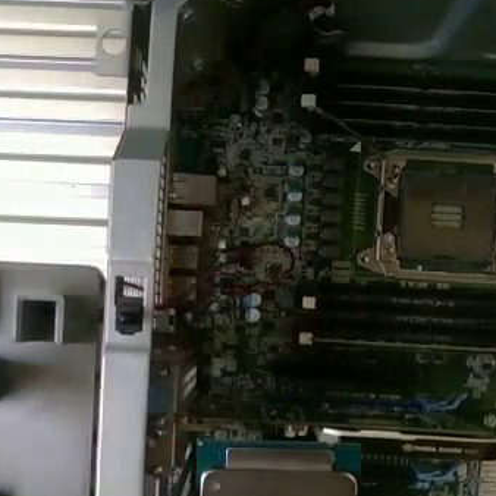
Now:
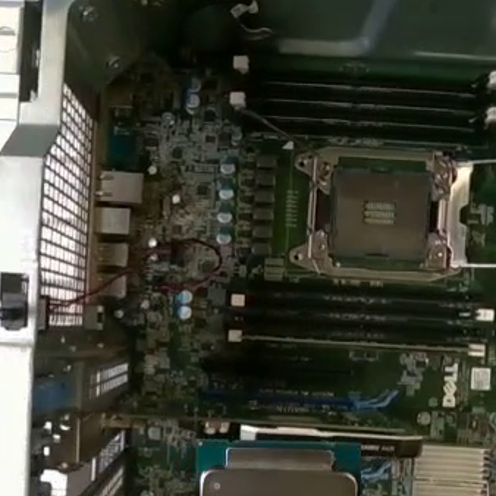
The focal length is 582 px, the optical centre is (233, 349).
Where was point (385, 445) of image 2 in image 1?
[468, 448]
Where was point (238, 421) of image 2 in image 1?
[318, 424]
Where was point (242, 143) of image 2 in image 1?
[310, 145]
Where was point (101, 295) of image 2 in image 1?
[174, 298]
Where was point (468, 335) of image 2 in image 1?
out of view
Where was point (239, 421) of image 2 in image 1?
[320, 424]
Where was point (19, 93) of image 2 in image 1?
[126, 96]
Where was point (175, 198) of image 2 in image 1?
[244, 201]
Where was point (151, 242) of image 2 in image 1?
[221, 245]
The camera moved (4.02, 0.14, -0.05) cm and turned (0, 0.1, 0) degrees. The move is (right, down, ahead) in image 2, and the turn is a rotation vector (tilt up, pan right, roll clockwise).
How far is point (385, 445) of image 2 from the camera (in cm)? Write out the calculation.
In image 1: (468, 448)
Lens distortion: small
Corrected for the turn = (468, 448) rotated by (0, -0.1, 0) degrees = (467, 448)
Disparity in x = 467 - 385 = 82 px
Pixels from centre = 467 - 233 = 234 px
Depth = (focal length * move right - pixels from centre * move ahead) / disparity = (582 * 4.02 - 234 * (-0.05)) / 82 = (2339.64 - (-11.7)) / 82 = 2351.34 / 82 = 28.7 cm
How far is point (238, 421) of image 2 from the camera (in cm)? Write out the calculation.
In image 1: (318, 424)
Lens distortion: small
Corrected for the turn = (318, 424) rotated by (0, -0.1, 0) degrees = (317, 424)
Disparity in x = 317 - 238 = 79 px
Pixels from centre = 317 - 233 = 84 px
Depth = (focal length * move right - pixels from centre * move ahead) / disparity = (582 * 4.02 - 84 * (-0.05)) / 79 = (2339.64 - (-4.2)) / 79 = 2343.84 / 79 = 29.7 cm
